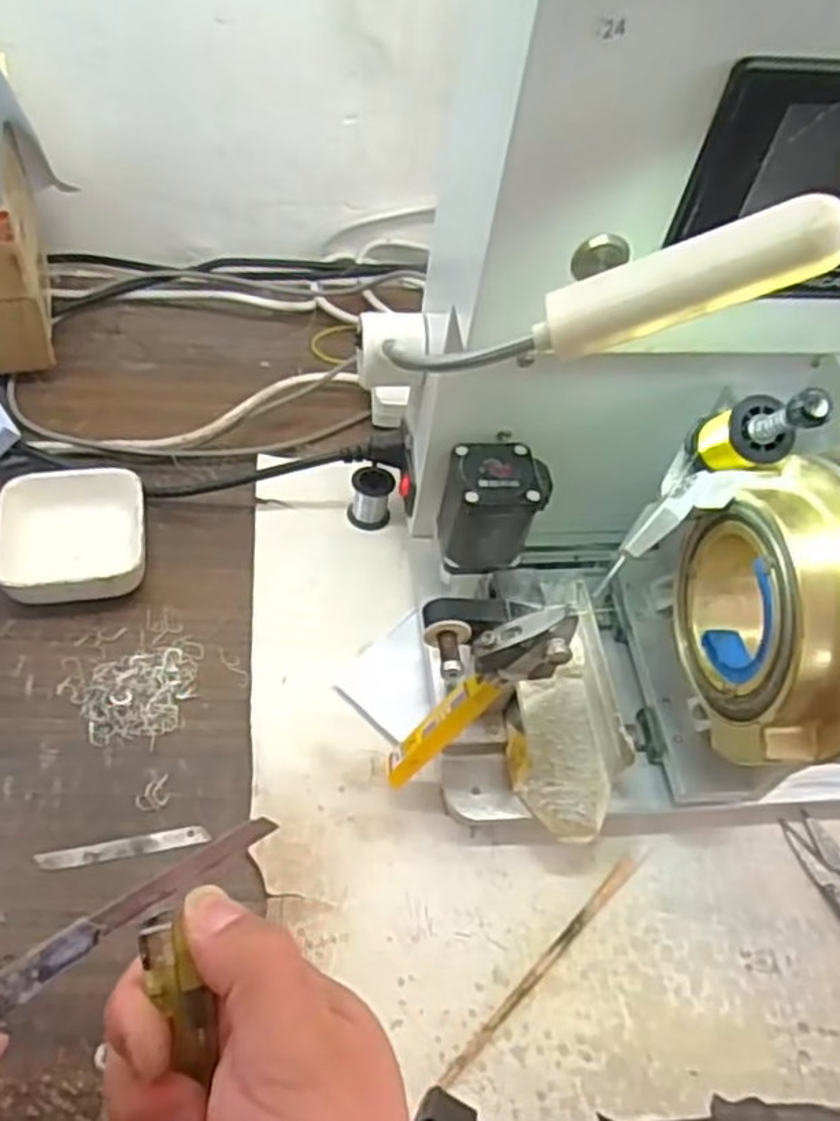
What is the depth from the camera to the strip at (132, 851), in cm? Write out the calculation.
Edges: (37, 865), (208, 832)
True span across the view ≈ 8.5 cm
Span in the image = sqrt((208 - 37)^2 + (865 - 832)^2) = 174 px
Focal length ≈ 850 px
Depth = focal length * true span / span in the image = 850 * 8.5 / 174 = 41.5 cm
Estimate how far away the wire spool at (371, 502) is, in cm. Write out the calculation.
Edges: (372, 465), (372, 531)
True span across the view ≈ 4.1 cm
Span in the image = 531 - 465 = 66 px
Depth = focal length * true span / span in the image = 850 * 4.1 / 66 = 52.8 cm
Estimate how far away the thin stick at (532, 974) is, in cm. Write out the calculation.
Edges: (643, 848), (439, 1088)
True span across the view ≈ 14.6 cm
Span in the image = sqrt((643 - 439)^2 + (1088 - 848)^2) = 315 px
Depth = focal length * true span / span in the image = 850 * 14.6 / 315 = 39.4 cm
